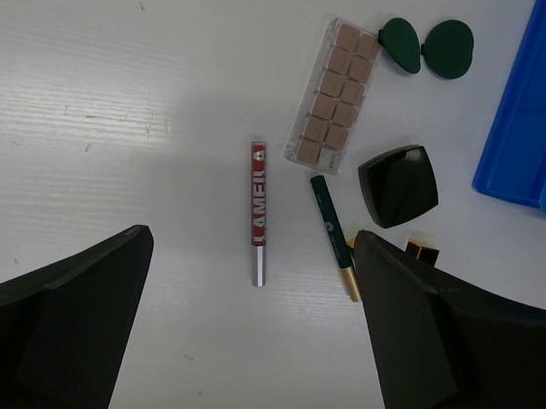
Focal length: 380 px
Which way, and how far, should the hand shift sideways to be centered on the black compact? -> 127 millimeters to the right, more or less.
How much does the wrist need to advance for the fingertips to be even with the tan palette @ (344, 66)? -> Approximately 214 millimeters.
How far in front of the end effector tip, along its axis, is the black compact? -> Around 152 millimeters to go.
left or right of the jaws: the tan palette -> It's right for the tan palette.
